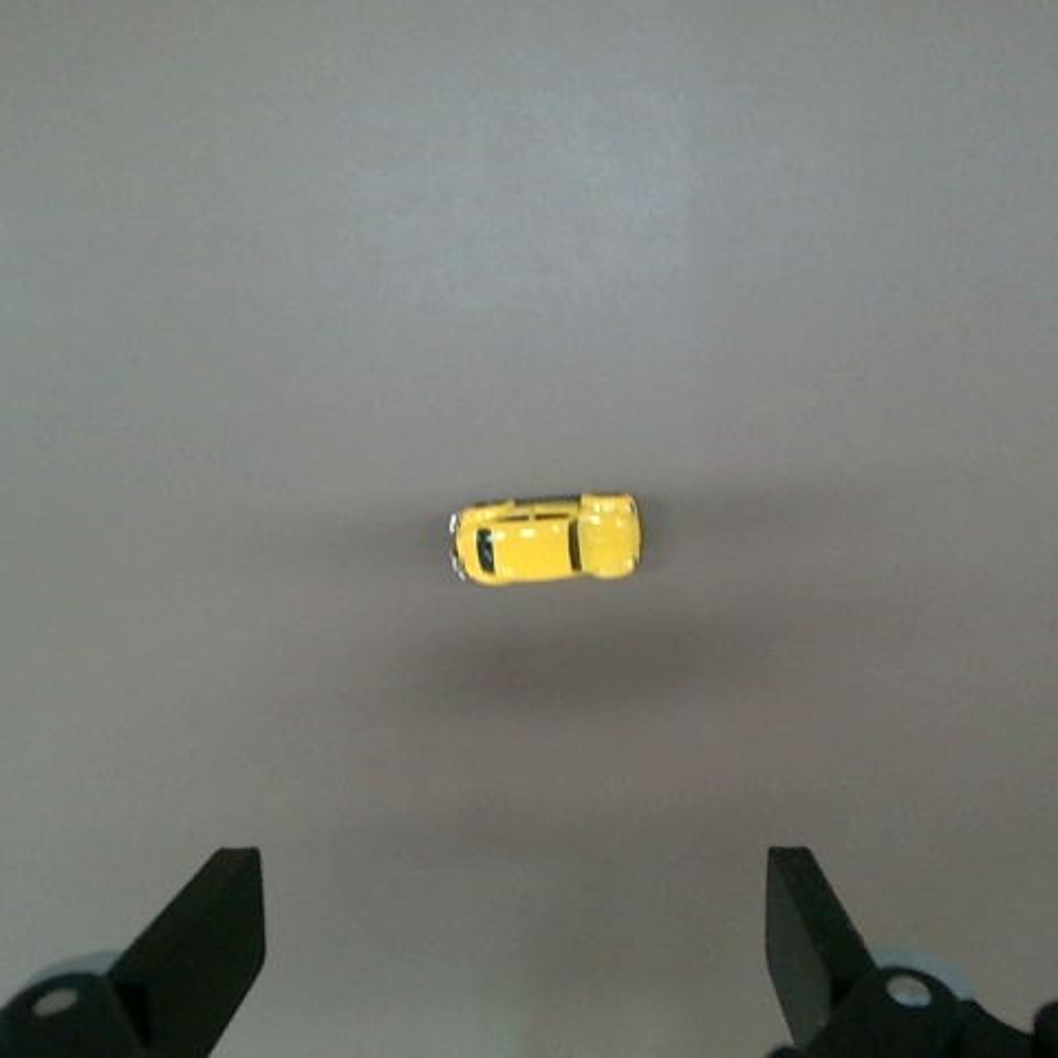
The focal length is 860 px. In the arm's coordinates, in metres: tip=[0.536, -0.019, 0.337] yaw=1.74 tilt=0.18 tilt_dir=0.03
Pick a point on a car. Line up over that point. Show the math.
Car: pixel (545, 541)
Spot straight below the gripper: (566, 489)
Gap right in the picture ≈ -0.011 m
Gap up in the picture ≈ -0.022 m
Picture right, in the arm's axes = (cos(yaw), sin(yaw)) = (cos(1.74), sin(1.74)) = (-0.168, 0.986)
Picture up, in the arm's axes = (-sin(yaw), cos(yaw)) = (-0.986, -0.168)
Move = gap right · picture right + gap up · picture up = -0.011 · (-0.168, 0.986) + (-0.022) · (-0.986, -0.168) = (0.024, -0.007) m
Target = tip + move = (0.536, -0.019) + (0.024, -0.007) = (0.560, -0.026) m
Distance to move = √(0.024² + (-0.007)²) = 0.025 m
Lined up before moving (within 0.02 m)? 0.025 ≥ 0.02, so no
